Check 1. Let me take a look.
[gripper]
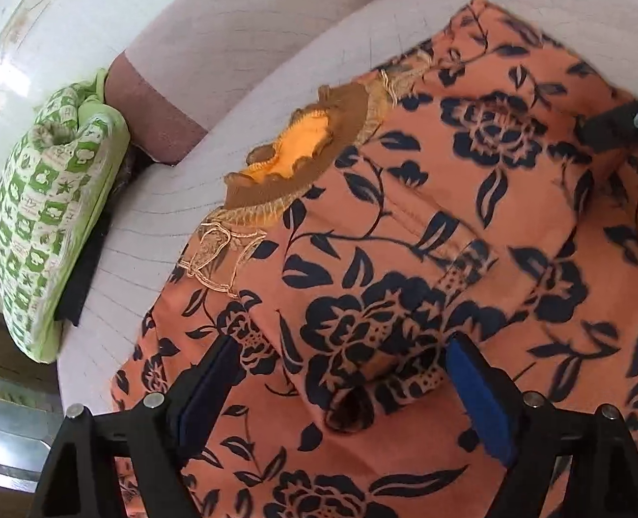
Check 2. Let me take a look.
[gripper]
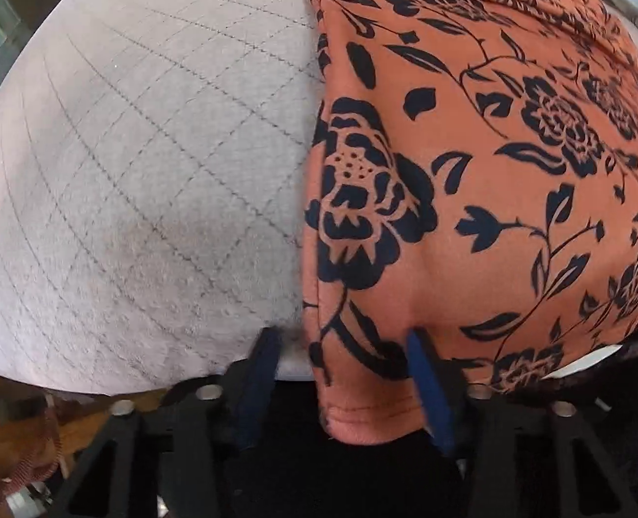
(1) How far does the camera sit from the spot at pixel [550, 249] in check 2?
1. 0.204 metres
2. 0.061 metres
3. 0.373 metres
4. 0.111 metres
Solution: 4. 0.111 metres
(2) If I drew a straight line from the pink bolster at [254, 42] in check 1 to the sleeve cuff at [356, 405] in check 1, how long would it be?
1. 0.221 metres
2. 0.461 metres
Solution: 2. 0.461 metres
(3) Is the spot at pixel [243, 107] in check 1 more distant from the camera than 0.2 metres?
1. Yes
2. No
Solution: 1. Yes
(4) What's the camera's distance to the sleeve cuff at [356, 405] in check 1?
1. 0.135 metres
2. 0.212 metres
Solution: 1. 0.135 metres
